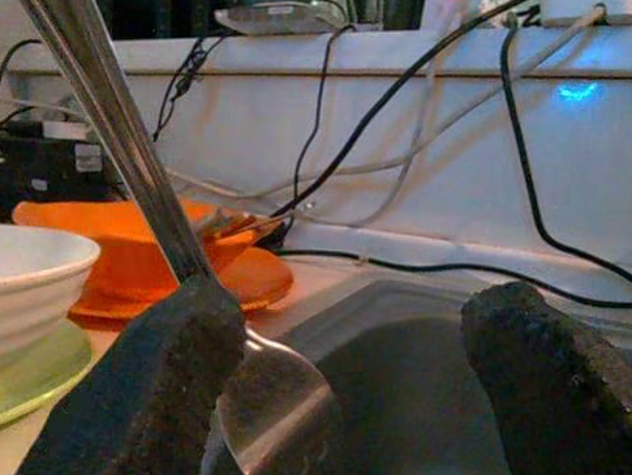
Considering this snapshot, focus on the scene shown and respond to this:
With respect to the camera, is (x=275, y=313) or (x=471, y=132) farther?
(x=471, y=132)

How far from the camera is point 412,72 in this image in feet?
1.52

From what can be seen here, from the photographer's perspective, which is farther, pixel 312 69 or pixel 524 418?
pixel 312 69

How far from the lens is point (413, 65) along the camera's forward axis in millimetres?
463

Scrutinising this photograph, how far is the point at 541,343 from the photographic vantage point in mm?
78

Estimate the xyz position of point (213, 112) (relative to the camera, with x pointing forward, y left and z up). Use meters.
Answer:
(0.638, 0.124, 0.149)

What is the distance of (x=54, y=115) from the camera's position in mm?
756

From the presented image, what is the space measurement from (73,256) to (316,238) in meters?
0.35

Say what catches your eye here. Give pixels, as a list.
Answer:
- metal spoon (275,419)

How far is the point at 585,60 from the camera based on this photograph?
0.44 metres

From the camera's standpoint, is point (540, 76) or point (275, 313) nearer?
point (275, 313)

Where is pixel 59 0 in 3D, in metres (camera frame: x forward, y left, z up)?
(0.076, 0.037, 0.034)

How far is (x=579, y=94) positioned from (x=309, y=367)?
0.43 m

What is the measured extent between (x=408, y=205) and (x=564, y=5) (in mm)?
220

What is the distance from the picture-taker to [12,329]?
0.655 feet

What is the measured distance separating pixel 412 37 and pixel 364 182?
0.484 ft

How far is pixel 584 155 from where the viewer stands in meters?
0.46

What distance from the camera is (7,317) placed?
194 mm
